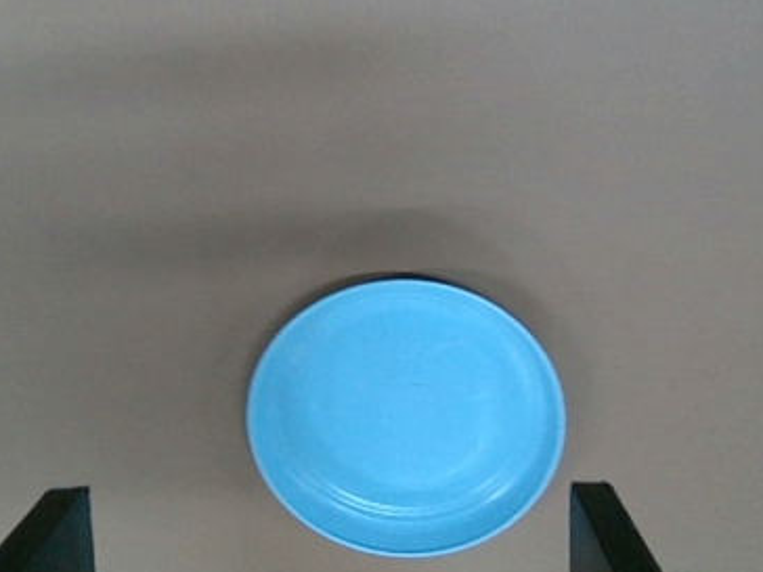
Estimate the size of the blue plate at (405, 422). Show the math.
True size ≈ 20.0 cm
Opposite edges: (246, 418), (564, 418)
Size in the image = 564 - 246 = 318 px
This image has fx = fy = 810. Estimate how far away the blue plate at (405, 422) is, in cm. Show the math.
Distance from the camera = focal length × true size / size in the image = 810 × 20.0 / 318 = 50.9 cm
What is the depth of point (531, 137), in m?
0.477
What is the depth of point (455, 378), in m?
0.521
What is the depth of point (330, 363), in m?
0.517
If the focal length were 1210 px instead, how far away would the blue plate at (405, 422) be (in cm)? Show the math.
Distance from the camera = focal length × true size / size in the image = 1210 × 20.0 / 318 = 76.1 cm
